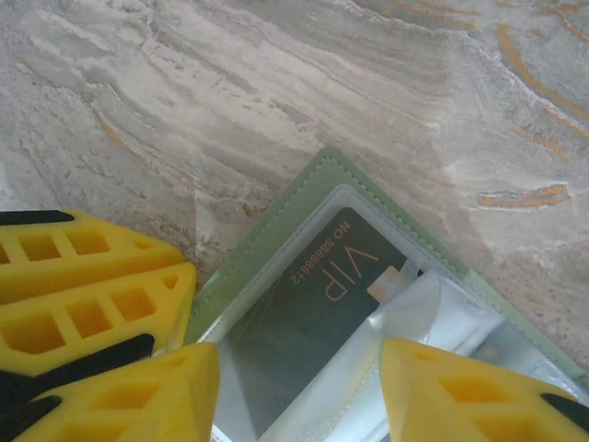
Input: Would the test x < width / 2 evaluate to true for the card holder seen at (416, 294)?
Output: no
Input: If the card holder seen at (416, 294) slid sideways at a constant speed, which way, right or left, would get it out of the photo sooner?
Output: right
